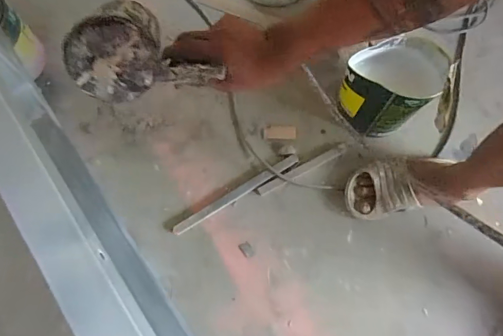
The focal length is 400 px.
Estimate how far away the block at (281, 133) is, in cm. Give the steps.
Edges: (263, 132), (296, 133)
Physical size ≈ 7.8 cm
Apparent size = √((296 - 263)² + (133 - 132)²) = 33 px
Depth = focal length · physical size / apparent size = 400 · 7.8 / 33 = 94.5 cm
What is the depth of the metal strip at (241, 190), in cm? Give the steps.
Edges: (171, 233), (297, 156)
Physical size ≈ 32.3 cm
Apparent size = √((297 - 171)² + (233 - 156)²) = 148 px
Depth = focal length · physical size / apparent size = 400 · 32.3 / 148 = 87.3 cm
